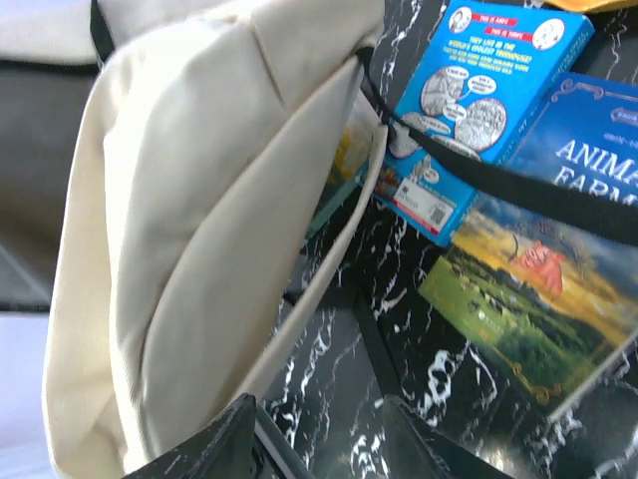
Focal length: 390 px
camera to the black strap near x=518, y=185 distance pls 283 mm
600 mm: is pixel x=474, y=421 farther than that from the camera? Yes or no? no
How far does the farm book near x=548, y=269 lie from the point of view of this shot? 270 mm
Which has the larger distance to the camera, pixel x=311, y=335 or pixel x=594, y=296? pixel x=311, y=335
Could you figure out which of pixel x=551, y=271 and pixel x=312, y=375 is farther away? pixel x=312, y=375
